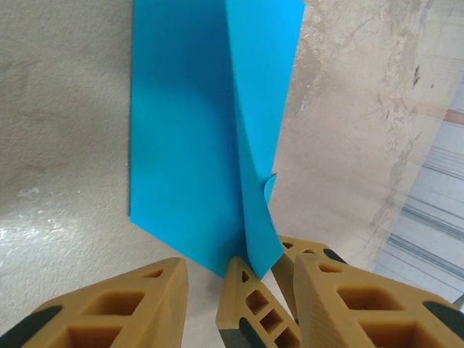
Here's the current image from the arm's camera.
gripper axis vs the teal-blue paper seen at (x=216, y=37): inside 3 centimeters?
no

